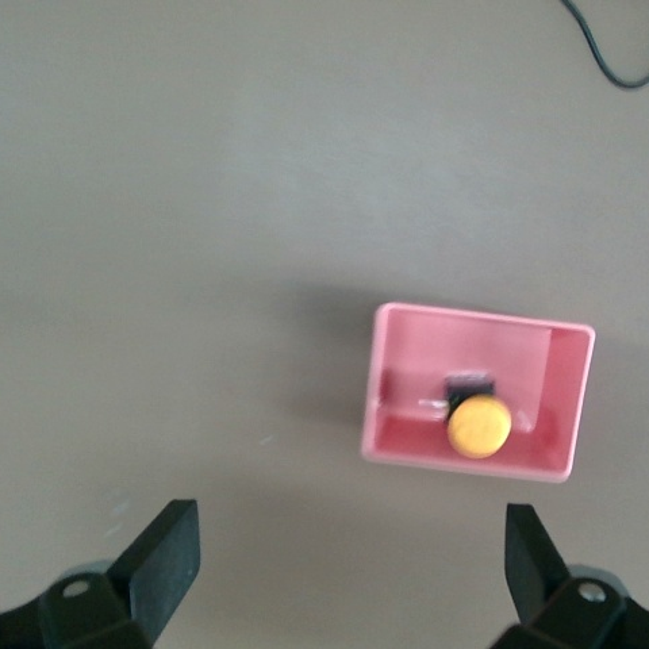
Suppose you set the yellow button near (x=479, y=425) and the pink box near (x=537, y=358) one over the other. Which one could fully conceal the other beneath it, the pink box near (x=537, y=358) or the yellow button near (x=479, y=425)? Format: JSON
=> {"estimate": "the pink box"}
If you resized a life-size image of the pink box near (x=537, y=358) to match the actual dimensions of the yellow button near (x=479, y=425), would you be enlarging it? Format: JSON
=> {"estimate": "no"}
